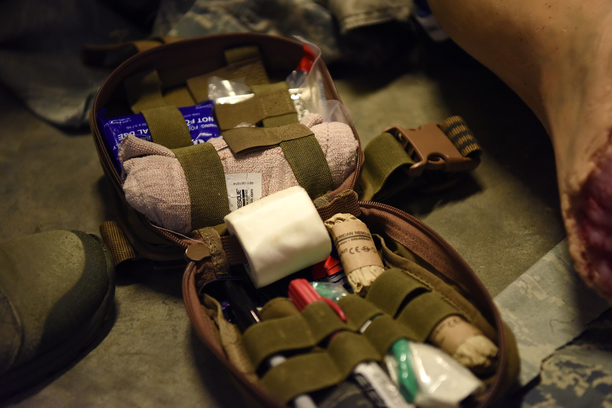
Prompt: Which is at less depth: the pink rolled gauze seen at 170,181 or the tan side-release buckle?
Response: the pink rolled gauze

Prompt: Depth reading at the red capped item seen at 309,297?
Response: 351 mm

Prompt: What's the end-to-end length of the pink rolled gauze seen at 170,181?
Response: 142 mm

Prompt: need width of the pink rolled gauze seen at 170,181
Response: 58 mm

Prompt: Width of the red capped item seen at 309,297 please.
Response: 14 mm

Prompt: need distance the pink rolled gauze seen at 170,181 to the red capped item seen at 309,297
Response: 107 mm

